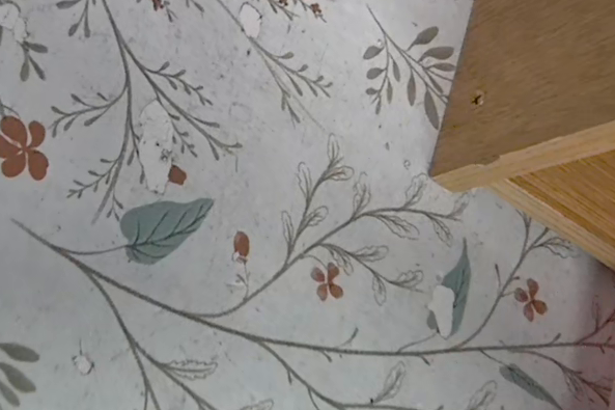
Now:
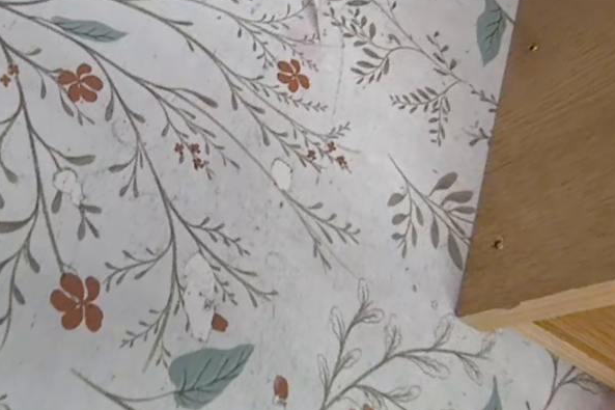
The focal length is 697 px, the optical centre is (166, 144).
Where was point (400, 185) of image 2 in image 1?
[378, 37]
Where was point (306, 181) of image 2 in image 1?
[276, 28]
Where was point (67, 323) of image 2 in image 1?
[8, 170]
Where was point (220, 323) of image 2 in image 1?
[178, 175]
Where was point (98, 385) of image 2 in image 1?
[41, 237]
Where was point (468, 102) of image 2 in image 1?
out of view
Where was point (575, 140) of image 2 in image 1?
out of view
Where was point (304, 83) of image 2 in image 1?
out of view
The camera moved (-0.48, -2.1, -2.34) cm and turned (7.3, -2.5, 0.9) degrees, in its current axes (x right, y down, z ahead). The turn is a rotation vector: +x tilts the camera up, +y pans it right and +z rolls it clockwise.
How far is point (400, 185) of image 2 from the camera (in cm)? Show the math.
In image 1: (378, 37)
Lens distortion: small, but non-square pixels can throw off triangulation
Depth ≈ 28.3 cm
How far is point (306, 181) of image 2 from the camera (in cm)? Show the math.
In image 1: (276, 28)
Lens distortion: small, but non-square pixels can throw off triangulation
Depth ≈ 27.1 cm
